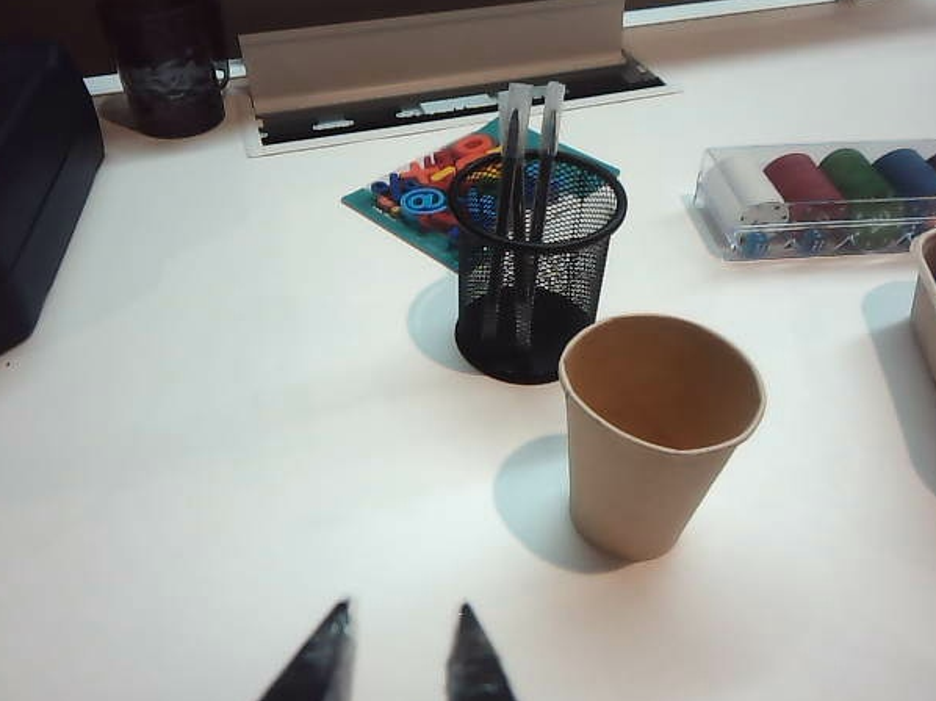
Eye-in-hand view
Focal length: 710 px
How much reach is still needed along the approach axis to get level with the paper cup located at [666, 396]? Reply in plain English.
20.5 centimeters from the fingertips.

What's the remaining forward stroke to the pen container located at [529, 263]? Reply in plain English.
It's 25.0 centimeters.

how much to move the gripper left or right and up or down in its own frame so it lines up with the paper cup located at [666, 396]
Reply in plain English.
The alignment correction needed for the paper cup located at [666, 396] in gripper coordinates is 9.4 centimeters right and 9.5 centimeters down.

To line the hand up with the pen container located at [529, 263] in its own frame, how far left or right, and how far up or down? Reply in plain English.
The in-plane displacement from the gripper axis to the pen container located at [529, 263] amounts to 3.4 centimeters right and 4.9 centimeters down.

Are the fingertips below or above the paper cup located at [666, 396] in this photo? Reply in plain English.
The fingertips appear below the paper cup located at [666, 396] in the photo.

